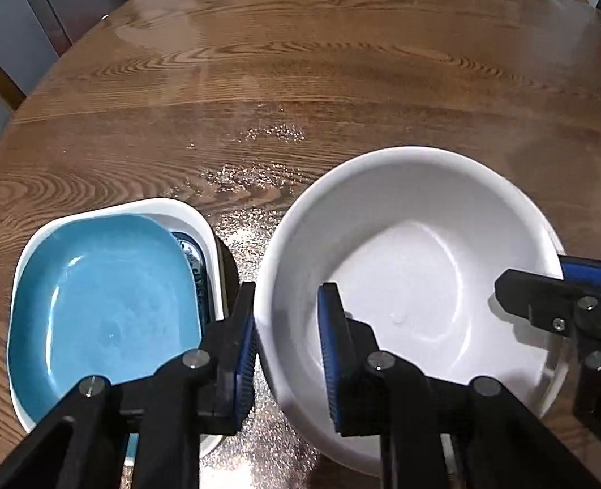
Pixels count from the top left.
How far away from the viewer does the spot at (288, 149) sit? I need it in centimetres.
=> 23.2
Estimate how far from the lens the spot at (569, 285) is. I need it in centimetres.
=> 9.1
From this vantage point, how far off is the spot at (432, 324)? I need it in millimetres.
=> 145
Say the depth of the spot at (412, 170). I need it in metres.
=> 0.135
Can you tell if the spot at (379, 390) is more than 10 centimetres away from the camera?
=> no
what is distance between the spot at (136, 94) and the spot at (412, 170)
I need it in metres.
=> 0.259
